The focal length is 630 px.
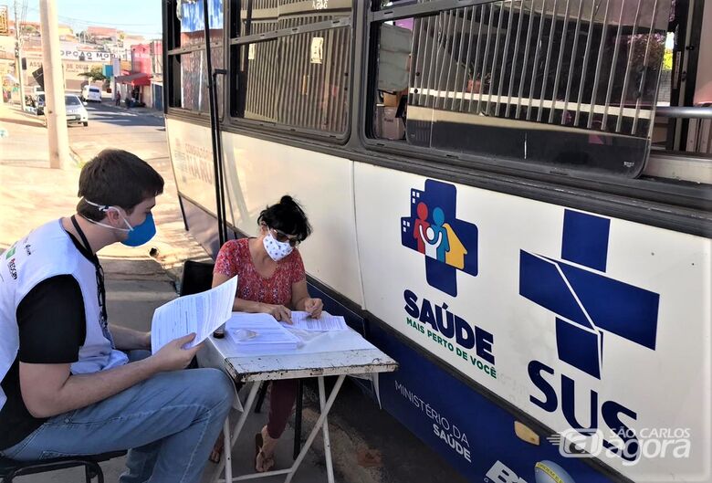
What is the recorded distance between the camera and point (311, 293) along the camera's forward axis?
333cm

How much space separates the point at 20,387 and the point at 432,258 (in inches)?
53.4

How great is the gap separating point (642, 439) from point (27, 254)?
175 centimetres

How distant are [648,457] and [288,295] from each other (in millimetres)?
1835

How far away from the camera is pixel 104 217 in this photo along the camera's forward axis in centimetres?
197

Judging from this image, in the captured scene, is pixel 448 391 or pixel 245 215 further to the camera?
pixel 245 215

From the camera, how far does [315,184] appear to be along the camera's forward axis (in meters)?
3.07

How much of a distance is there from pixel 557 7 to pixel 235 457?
8.20 feet

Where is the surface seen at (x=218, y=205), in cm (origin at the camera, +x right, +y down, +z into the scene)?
(-92, -24, 420)

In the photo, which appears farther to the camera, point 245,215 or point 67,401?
point 245,215

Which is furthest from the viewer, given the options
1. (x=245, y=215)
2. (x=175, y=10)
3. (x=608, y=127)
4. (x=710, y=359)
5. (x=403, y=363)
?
(x=175, y=10)

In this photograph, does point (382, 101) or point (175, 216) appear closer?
point (382, 101)

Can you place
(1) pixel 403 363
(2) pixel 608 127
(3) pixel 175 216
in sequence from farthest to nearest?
(3) pixel 175 216 → (1) pixel 403 363 → (2) pixel 608 127

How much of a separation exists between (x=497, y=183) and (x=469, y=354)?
598 millimetres

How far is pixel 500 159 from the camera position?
1.92 m

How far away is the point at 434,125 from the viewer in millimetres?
2223

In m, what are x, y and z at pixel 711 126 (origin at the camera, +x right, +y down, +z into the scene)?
(1.07, -0.35, 1.88)

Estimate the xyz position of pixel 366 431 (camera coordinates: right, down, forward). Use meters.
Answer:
(0.06, 1.07, 3.53)

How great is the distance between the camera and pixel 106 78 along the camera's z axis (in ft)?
245

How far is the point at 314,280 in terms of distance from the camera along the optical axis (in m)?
3.26

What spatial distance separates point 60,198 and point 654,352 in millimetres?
10200

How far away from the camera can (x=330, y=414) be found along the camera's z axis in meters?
3.72

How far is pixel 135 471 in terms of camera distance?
237 cm
